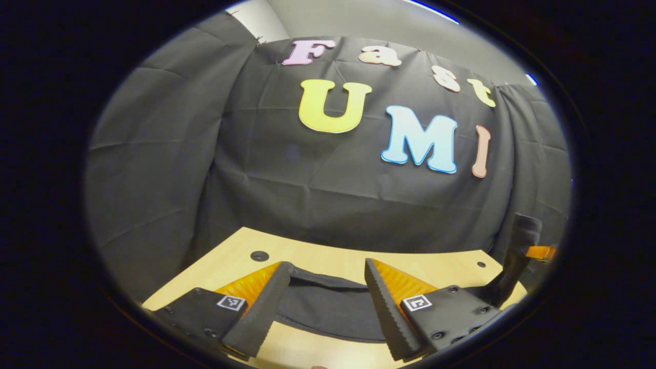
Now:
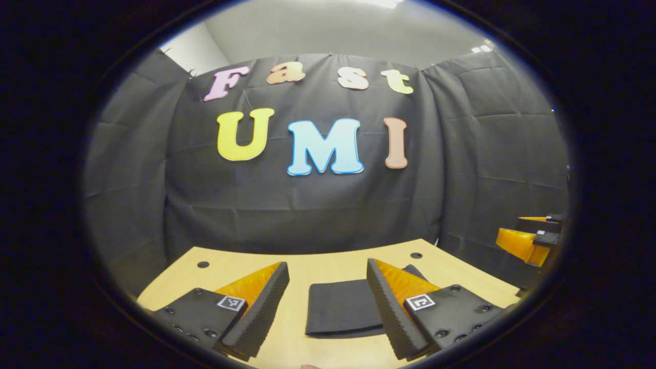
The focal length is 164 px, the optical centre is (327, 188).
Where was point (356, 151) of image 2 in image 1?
[452, 152]
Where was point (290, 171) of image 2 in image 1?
[384, 156]
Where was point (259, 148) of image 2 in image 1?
[352, 123]
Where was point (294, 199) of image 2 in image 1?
[384, 187]
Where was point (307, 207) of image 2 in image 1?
[396, 200]
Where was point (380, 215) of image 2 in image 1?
[455, 221]
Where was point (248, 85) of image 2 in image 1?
[337, 58]
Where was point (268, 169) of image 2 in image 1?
[357, 149]
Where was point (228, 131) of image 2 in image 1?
[314, 99]
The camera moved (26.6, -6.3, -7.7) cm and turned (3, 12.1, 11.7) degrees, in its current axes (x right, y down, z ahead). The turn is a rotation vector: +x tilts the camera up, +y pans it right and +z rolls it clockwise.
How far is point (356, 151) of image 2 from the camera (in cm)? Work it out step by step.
Same point in image 1: (452, 152)
Lens distortion: too large to triangulate
Depth by eye: about 82.6 cm
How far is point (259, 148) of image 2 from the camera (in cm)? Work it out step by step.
Same point in image 1: (352, 123)
Lens distortion: too large to triangulate
Depth by eye: about 80.3 cm
